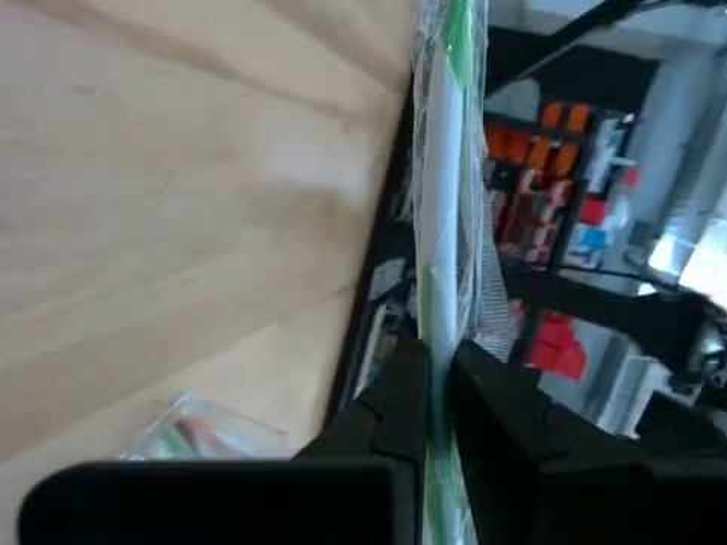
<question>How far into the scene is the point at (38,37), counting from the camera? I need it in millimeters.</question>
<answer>181 mm</answer>
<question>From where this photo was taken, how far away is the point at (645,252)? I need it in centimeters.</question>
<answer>430.5 cm</answer>
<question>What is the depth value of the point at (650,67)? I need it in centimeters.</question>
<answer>394.5 cm</answer>
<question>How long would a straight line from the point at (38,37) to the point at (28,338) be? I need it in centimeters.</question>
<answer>12.1 cm</answer>
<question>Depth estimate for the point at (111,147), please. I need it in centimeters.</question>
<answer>22.4 cm</answer>
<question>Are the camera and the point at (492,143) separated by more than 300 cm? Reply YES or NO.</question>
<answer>NO</answer>
